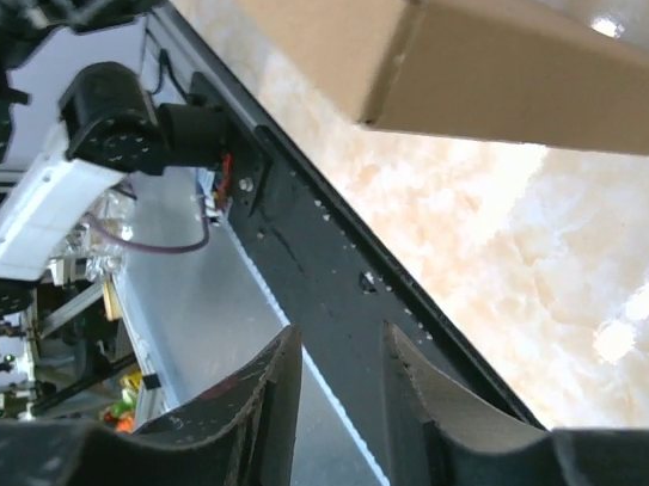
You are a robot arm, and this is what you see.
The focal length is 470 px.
Q: Current distance from fingertips to the cardboard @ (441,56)? I need it in inches.
A: about 3.3 in
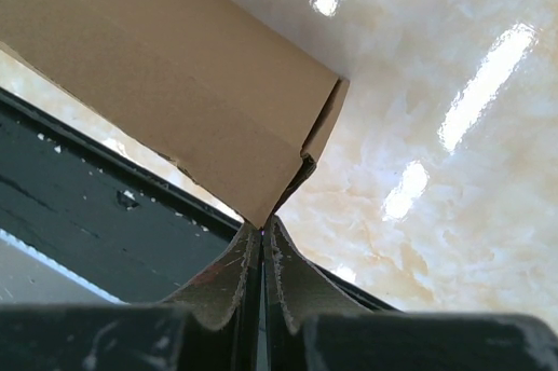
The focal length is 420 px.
Q: Current distance from fingertips to the cardboard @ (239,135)? I need it in inches.
A: about 1.3 in
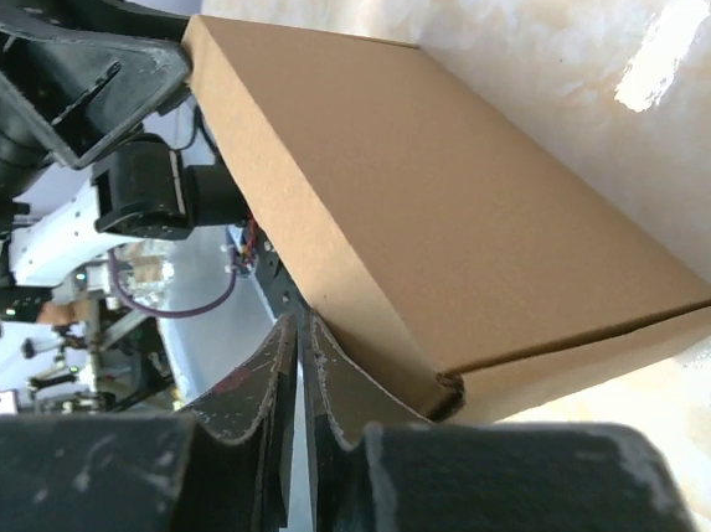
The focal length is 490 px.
Q: Current distance from fingertips to the cardboard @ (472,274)? I need it in inches.
A: about 2.0 in
